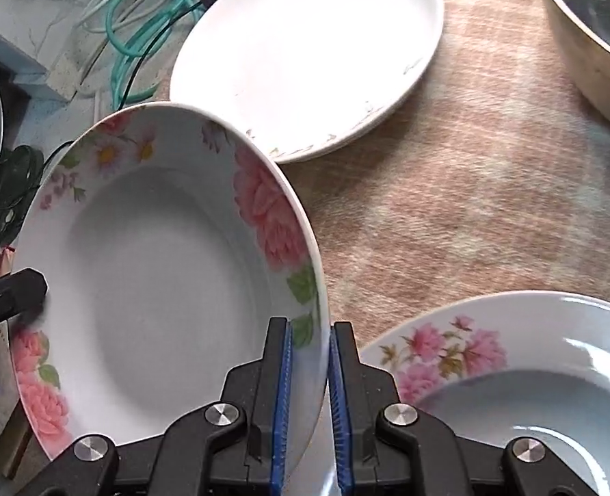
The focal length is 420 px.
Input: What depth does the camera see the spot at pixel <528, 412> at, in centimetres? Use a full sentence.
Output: From the viewpoint of this photo, the spot at pixel <528, 412> is 14 centimetres away.
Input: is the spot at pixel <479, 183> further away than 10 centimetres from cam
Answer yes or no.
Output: Yes
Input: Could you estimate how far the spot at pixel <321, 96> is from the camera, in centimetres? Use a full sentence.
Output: Along the camera's viewing axis, the spot at pixel <321, 96> is 24 centimetres out.
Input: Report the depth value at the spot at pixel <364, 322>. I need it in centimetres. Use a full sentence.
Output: The depth of the spot at pixel <364, 322> is 19 centimetres.
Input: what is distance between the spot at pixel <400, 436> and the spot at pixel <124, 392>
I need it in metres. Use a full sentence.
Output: The actual distance between the spot at pixel <400, 436> and the spot at pixel <124, 392> is close to 0.15 metres.
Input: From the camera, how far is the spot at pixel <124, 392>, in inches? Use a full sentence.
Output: From the lens, the spot at pixel <124, 392> is about 7 inches away.
